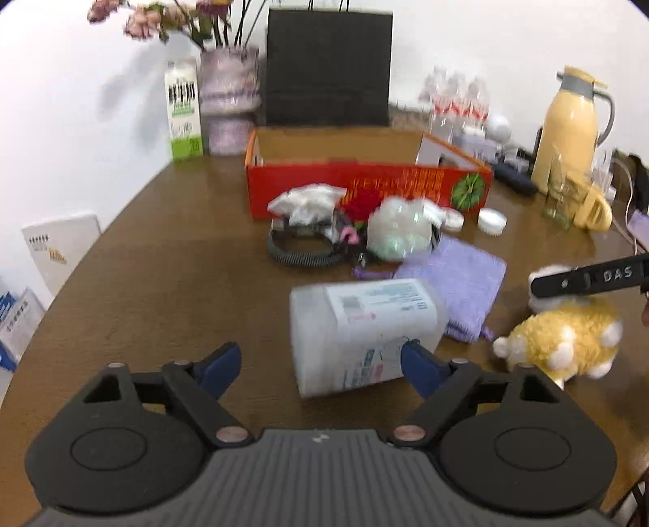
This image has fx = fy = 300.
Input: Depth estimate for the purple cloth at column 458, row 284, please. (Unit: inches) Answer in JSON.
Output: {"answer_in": 10.3}
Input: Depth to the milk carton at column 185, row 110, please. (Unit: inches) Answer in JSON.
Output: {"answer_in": 21.0}
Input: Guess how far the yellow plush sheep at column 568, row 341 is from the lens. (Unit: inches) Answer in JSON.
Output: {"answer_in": 5.5}
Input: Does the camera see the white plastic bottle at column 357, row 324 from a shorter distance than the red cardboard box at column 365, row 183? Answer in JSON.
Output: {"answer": true}
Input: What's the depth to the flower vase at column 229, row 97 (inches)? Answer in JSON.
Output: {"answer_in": 20.1}
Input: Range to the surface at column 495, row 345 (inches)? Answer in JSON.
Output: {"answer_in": 7.7}
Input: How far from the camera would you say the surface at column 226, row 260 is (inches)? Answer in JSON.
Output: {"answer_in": 11.5}
